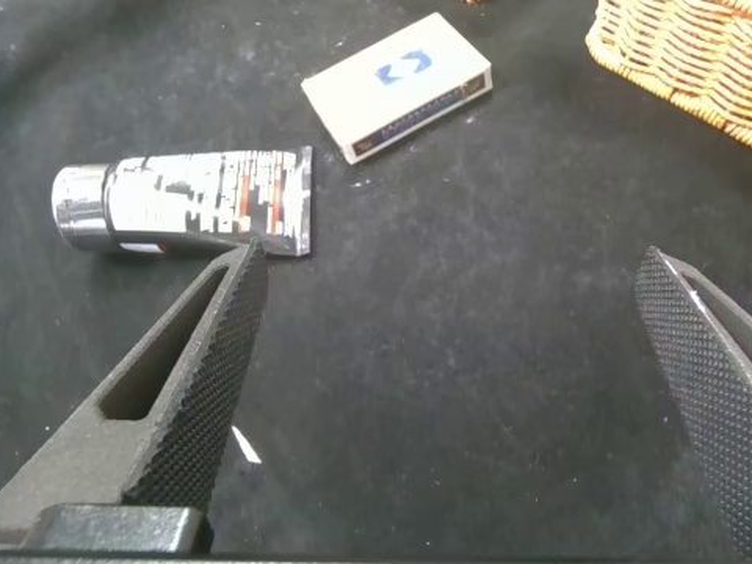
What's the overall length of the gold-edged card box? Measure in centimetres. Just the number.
9.6
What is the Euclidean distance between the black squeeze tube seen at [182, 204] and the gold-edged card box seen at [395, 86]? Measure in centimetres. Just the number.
13.3
